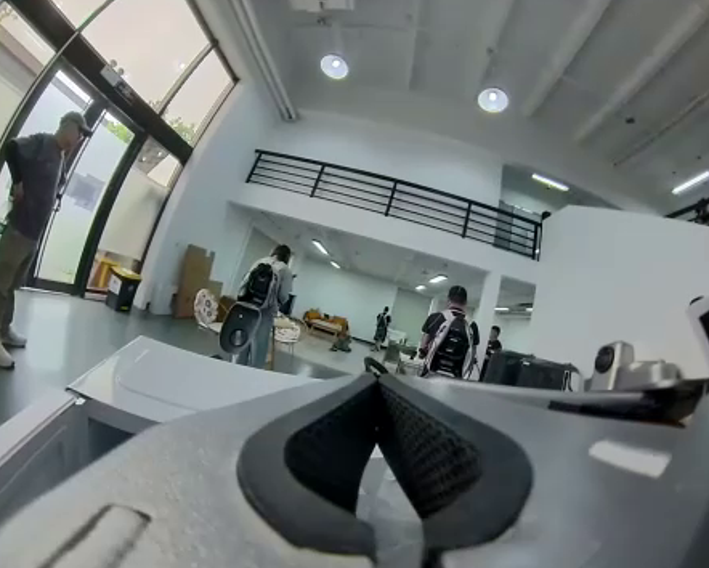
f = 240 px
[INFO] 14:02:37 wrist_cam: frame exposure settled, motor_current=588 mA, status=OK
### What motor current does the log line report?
The log line reports a motor current of 588 mA.

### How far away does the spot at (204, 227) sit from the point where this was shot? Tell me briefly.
That's 410 centimetres.

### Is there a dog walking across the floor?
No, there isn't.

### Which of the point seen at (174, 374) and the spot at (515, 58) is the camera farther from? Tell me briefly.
The spot at (515, 58) is further.

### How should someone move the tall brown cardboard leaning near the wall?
Hold it by both sides and keep it upright so that it doesn't bend or tip over.

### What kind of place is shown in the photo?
It is a large indoor hall with white walls, a high ceiling and an upper level.

